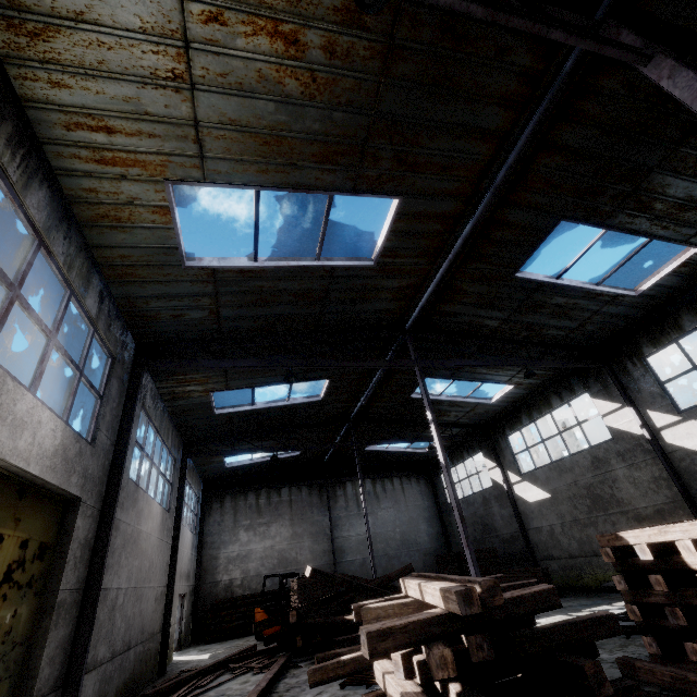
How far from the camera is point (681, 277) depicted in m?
10.3

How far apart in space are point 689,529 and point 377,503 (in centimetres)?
2038

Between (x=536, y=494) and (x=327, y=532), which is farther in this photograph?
(x=327, y=532)

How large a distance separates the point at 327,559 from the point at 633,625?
17.0m

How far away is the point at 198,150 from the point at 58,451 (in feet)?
17.3

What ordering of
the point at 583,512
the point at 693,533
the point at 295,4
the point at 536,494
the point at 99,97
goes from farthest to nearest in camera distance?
the point at 536,494 → the point at 583,512 → the point at 693,533 → the point at 99,97 → the point at 295,4

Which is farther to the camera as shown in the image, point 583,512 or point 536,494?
point 536,494

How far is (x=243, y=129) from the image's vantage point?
5.48 meters

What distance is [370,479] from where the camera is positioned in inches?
982

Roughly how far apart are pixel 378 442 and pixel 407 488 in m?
9.45

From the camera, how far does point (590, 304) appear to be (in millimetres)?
11172

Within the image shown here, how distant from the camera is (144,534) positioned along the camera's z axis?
33.0ft

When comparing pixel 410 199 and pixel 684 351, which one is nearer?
pixel 410 199

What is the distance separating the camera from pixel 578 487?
1441 centimetres

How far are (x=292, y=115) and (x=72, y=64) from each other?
2.82m

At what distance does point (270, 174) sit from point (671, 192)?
889 centimetres

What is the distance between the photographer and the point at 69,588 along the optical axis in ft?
19.3

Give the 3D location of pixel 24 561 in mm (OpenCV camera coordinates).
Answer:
(-4714, 3098, 5070)

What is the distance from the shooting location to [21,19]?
13.0ft

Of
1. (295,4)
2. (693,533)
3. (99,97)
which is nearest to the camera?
(295,4)

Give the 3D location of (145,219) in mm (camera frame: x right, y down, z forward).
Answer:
(-3702, -2352, 6352)

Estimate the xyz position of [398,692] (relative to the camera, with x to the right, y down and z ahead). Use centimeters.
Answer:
(58, 405, 411)

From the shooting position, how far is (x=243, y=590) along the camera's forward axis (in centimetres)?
1984
